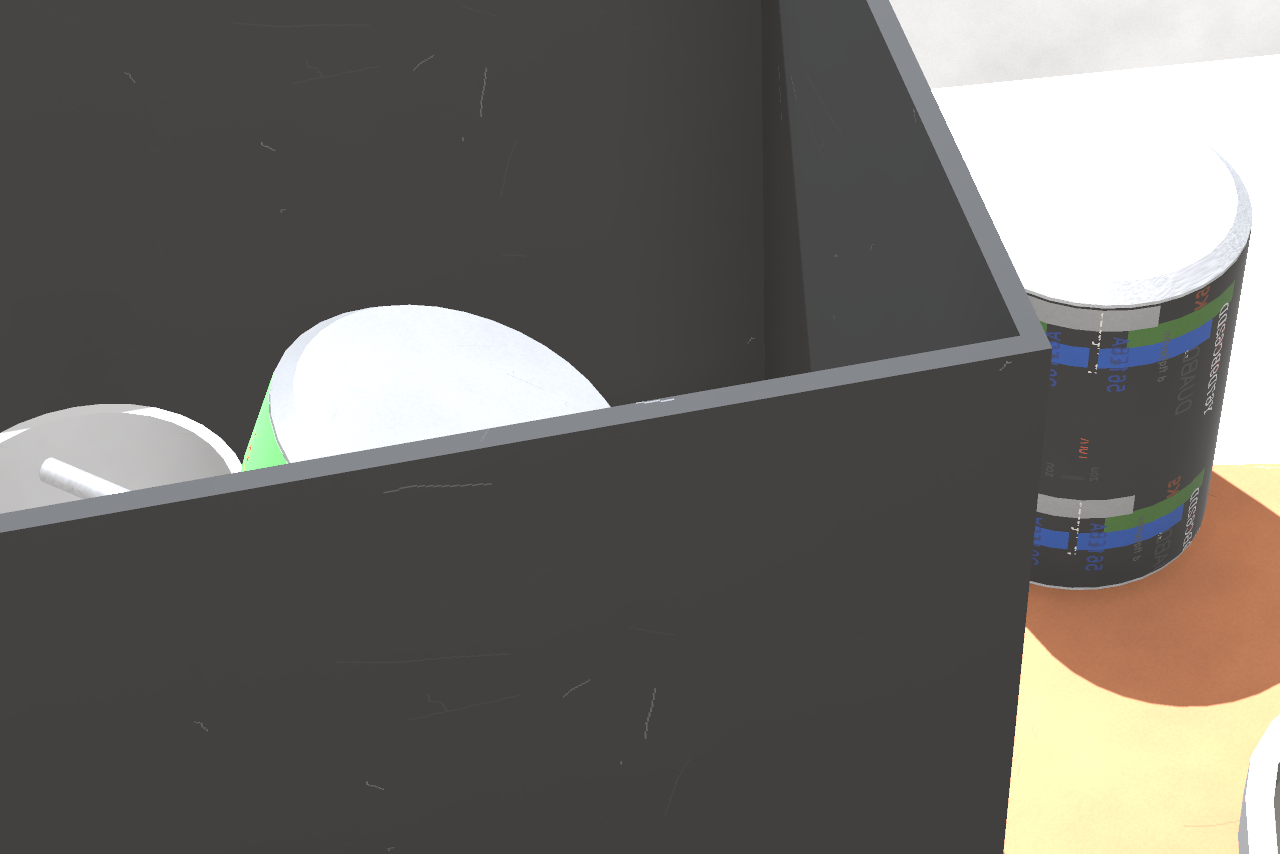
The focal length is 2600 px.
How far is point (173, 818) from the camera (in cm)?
48.2
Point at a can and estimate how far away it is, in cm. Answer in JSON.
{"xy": [1121, 327], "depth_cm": 62.2}
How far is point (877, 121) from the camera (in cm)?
52.4
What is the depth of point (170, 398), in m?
0.67
